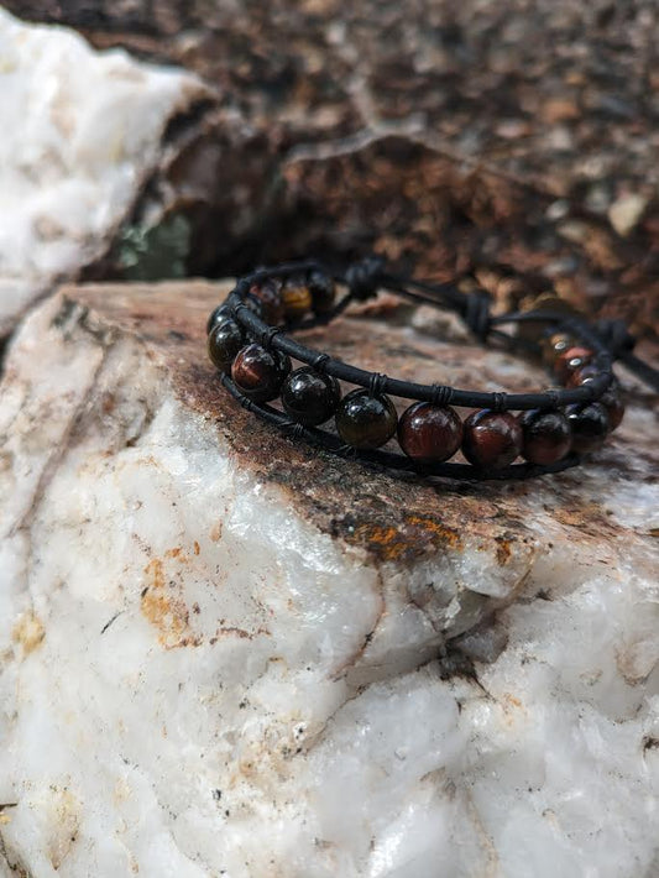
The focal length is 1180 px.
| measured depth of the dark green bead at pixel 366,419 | 15.3 cm |
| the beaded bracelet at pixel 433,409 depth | 15.6 cm |
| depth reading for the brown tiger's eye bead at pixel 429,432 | 15.4 cm |
